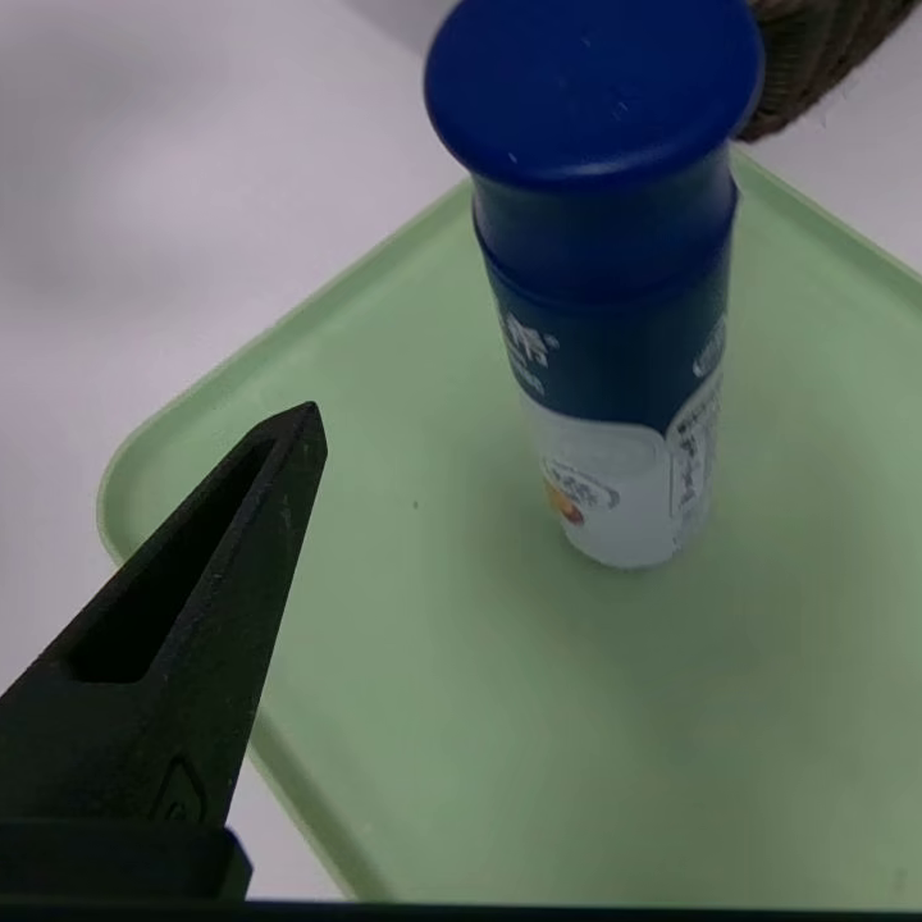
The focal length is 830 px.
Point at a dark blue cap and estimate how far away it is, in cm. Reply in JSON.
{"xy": [590, 94], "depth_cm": 11.3}
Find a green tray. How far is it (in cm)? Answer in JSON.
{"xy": [733, 727], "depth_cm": 24.7}
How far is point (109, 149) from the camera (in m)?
0.377
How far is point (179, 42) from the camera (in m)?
0.403
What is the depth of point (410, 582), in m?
0.276
